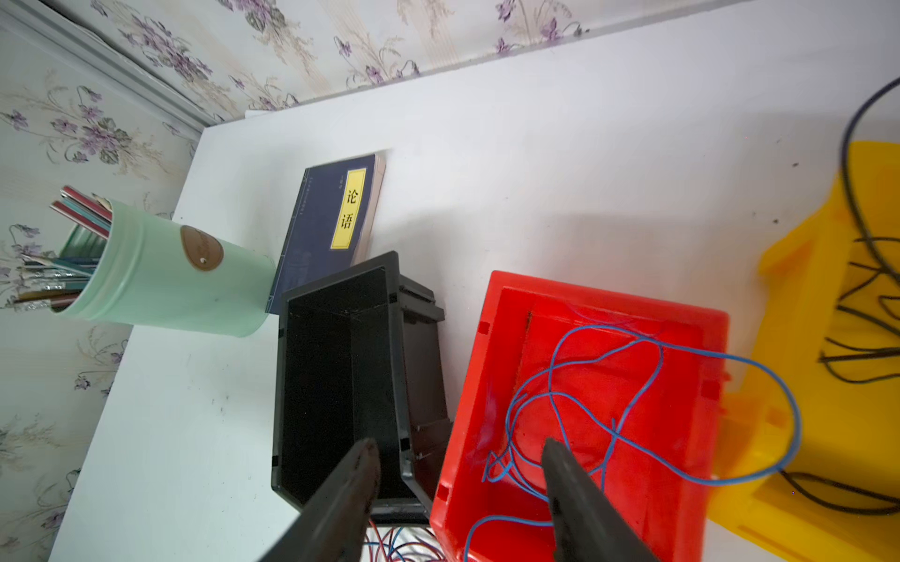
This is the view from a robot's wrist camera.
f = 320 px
Q: After mirroring the image top-to-bottom, is the yellow bin at (804, 520) on the right or left side?
A: Right
Q: In an unaltered print of this photo, which half, right or left, should you tell a friend to check for the part of the yellow bin at (804, 520)?
A: Right
Q: Which way should the red bin at (611, 385) slide to get farther from the centre of the photo, right or left?
A: Right
